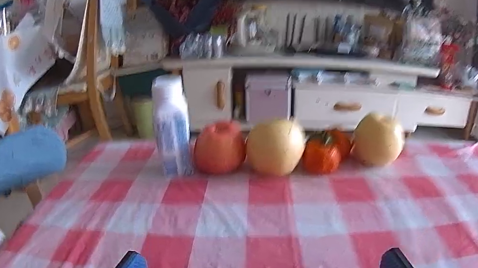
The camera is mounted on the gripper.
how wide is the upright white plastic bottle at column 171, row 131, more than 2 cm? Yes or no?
yes
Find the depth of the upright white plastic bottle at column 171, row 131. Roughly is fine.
around 37 cm
